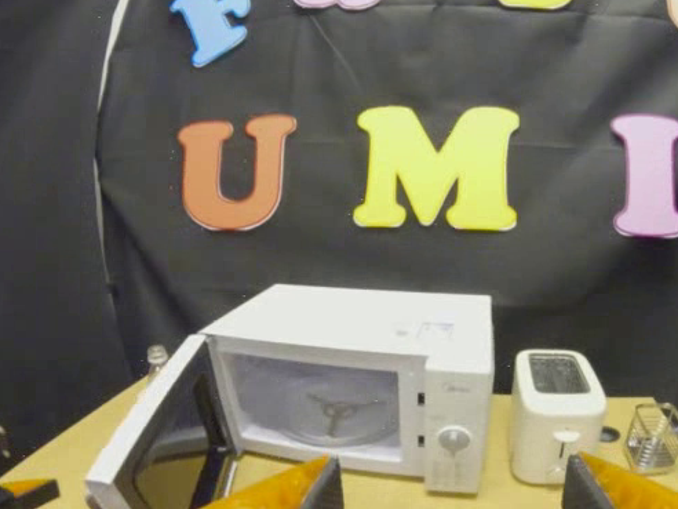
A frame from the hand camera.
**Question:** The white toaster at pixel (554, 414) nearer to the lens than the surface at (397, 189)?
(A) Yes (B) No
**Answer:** A

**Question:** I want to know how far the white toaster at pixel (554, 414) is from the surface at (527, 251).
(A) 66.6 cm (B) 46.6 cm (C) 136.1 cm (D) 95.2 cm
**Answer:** B

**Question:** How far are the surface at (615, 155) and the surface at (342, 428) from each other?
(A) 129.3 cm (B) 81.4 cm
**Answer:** B

